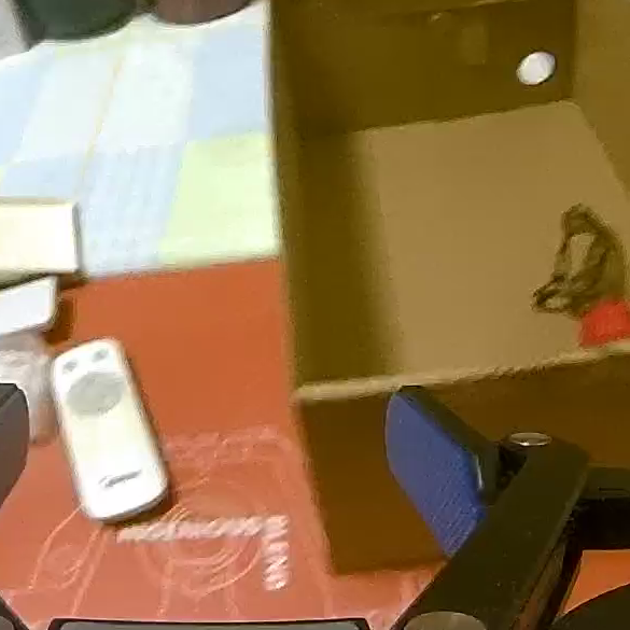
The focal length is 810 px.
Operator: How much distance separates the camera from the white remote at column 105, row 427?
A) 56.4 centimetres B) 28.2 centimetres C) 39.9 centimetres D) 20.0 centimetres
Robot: C
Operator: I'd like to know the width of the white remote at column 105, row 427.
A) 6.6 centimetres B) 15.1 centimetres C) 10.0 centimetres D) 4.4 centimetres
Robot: D
